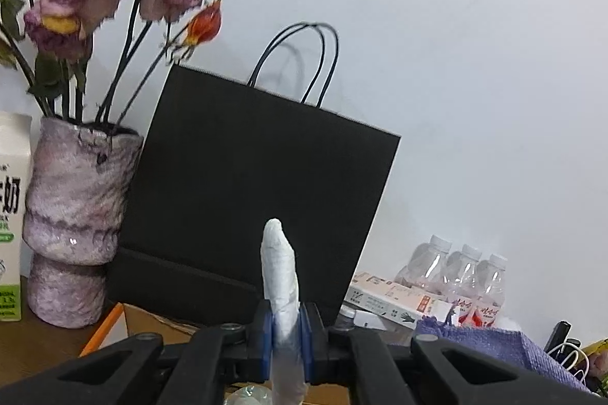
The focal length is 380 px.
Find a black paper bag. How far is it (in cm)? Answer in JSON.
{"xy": [233, 157], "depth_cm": 38.1}
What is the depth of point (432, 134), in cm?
51.3
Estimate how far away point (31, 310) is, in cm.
39.0
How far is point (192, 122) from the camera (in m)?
0.371
